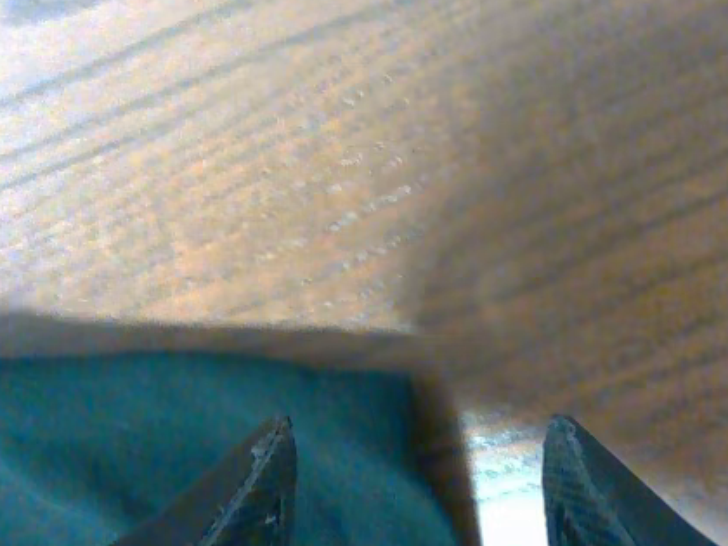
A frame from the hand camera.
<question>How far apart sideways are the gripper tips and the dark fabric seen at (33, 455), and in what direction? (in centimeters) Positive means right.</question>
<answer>-10.7</answer>
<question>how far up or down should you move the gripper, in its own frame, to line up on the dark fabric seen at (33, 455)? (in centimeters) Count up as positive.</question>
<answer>-4.4</answer>
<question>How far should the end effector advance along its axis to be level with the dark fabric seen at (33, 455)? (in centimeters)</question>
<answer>4.5</answer>
